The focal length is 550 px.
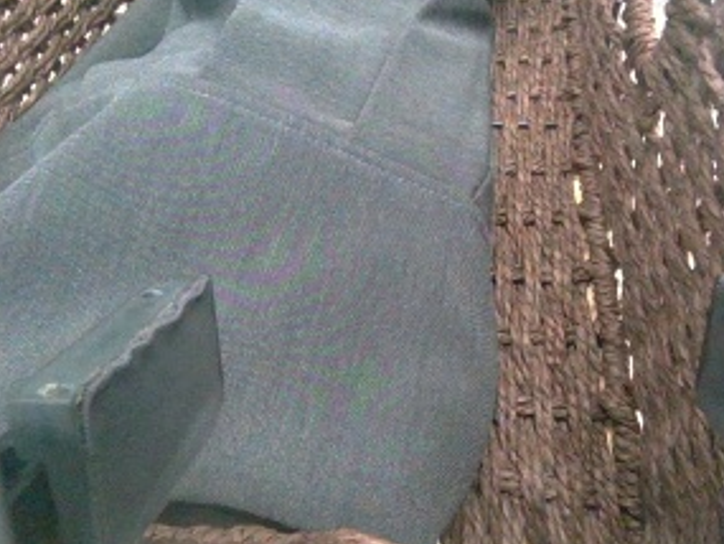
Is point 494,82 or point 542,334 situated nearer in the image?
point 542,334

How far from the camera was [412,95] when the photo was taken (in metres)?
0.24

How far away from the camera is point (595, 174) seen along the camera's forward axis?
229 millimetres

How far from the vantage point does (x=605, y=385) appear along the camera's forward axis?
0.606ft

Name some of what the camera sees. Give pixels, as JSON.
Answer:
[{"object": "cloth", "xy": [293, 258]}]

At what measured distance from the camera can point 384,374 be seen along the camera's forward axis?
181 millimetres

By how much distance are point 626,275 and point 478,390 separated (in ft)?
0.23

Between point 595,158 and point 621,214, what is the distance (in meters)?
0.04

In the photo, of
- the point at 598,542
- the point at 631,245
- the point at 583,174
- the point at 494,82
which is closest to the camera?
the point at 598,542

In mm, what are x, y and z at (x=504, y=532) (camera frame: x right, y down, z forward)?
(44, 80, 166)

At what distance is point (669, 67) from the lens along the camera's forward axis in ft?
0.62

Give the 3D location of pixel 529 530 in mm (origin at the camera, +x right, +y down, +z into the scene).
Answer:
(52, 79, 166)

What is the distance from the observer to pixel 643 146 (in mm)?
199

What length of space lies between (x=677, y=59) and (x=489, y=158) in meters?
0.08

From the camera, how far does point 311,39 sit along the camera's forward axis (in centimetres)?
23.2

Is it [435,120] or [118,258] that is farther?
[435,120]

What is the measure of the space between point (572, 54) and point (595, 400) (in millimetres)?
177

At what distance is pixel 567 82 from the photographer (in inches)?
10.20
